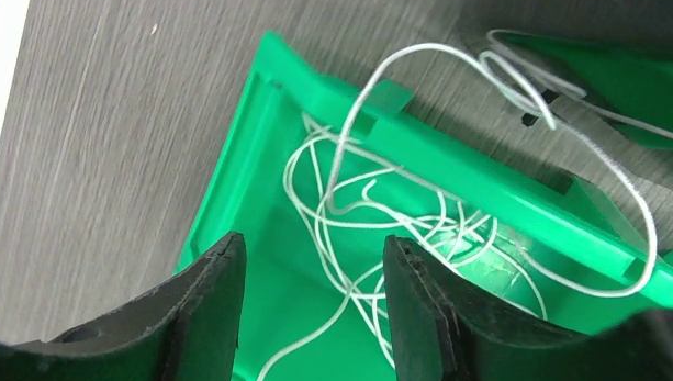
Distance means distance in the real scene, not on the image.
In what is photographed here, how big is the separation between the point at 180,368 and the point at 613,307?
0.175m

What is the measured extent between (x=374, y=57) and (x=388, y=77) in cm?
1.0

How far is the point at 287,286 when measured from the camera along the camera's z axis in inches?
9.08

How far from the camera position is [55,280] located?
0.983 ft

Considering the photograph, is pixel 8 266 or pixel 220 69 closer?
pixel 220 69

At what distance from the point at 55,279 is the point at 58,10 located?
0.165m

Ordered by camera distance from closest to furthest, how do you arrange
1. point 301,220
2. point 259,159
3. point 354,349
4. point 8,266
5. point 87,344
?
point 87,344 → point 259,159 → point 354,349 → point 301,220 → point 8,266

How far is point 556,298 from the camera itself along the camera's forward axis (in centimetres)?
21.8

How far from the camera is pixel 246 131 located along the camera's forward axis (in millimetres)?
192

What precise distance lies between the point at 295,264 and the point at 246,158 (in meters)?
0.075

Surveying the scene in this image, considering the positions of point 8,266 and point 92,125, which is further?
point 8,266

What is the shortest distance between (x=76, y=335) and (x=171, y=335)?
14 millimetres

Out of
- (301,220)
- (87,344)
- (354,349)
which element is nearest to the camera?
(87,344)

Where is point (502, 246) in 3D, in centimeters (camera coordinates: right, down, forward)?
(7.6, 2.6, 21.8)

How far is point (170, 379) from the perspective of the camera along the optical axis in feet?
0.232

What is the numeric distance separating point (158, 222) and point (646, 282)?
9.01 inches

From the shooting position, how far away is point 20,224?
0.292m

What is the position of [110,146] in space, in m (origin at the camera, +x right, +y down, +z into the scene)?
(-0.124, -0.024, 0.257)

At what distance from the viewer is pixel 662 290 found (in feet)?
0.439

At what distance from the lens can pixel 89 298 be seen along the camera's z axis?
0.976 ft

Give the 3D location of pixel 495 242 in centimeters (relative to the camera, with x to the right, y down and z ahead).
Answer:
(7.3, 2.4, 21.8)

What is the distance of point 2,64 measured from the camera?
25.8 cm

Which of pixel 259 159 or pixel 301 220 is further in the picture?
pixel 301 220
